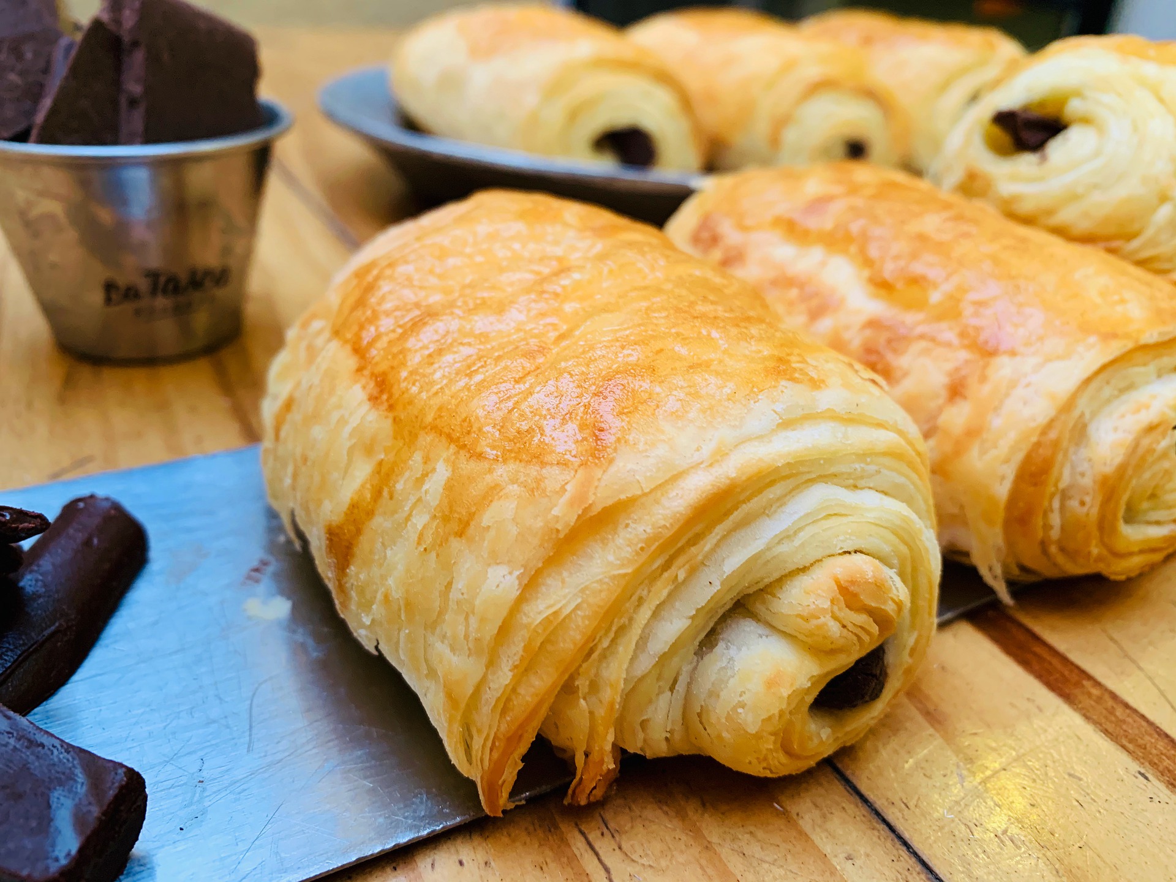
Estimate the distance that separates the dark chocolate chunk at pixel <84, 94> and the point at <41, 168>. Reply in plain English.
The point at <41, 168> lies at a distance from the dark chocolate chunk at pixel <84, 94> of about 0.8in.
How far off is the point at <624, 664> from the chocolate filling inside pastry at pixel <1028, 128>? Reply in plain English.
Measured in 3D, the distance from the chocolate filling inside pastry at pixel <1028, 128> to the point at <624, 664> is 7.3in.
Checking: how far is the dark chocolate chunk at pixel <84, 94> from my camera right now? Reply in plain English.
The depth of the dark chocolate chunk at pixel <84, 94> is 12.7in.
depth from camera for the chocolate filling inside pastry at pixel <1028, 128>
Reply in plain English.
The distance between the lens and the chocolate filling inside pastry at pixel <1028, 128> is 12.8in.
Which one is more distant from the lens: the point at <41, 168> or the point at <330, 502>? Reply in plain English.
Ranking the point at <41, 168> and the point at <330, 502> by depth, the farther comes out as the point at <41, 168>.
